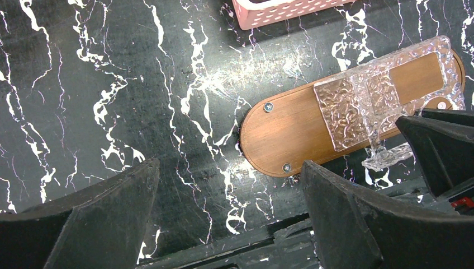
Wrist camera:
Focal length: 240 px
- What advance is still needed to bring the fingertips level with the brown wooden tray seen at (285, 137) in inches? No need to be exact.
- 4 inches
- how far to the pink basket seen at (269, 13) from the fingertips
Report lengths in inches. No need to be exact.
- 8 inches
- Is the brown wooden tray positioned to the left or right of the gripper in this frame?
- right
